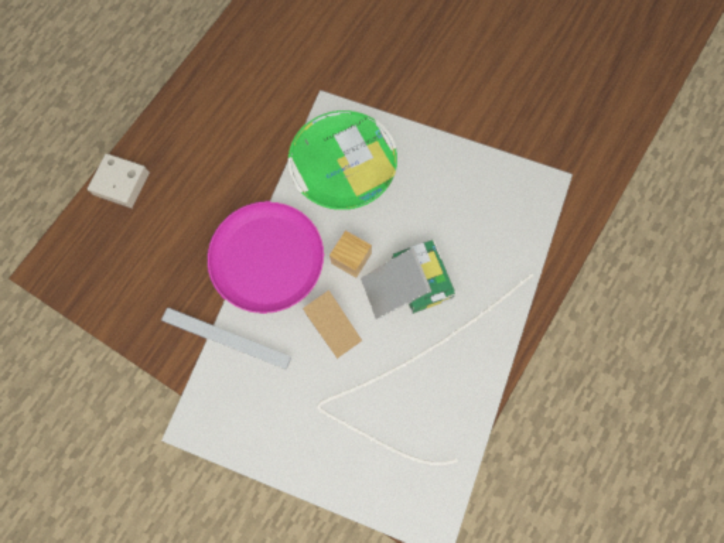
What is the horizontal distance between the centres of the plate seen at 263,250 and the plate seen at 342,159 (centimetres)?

19.8 cm

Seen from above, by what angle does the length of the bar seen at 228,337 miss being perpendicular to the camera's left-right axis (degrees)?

65 deg

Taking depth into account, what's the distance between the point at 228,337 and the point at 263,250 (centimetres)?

14.2 cm

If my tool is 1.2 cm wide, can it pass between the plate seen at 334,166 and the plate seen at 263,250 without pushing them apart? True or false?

true

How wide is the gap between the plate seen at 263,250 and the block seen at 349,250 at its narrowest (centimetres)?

0.9 cm

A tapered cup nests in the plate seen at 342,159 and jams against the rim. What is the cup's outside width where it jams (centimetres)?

16.5 cm

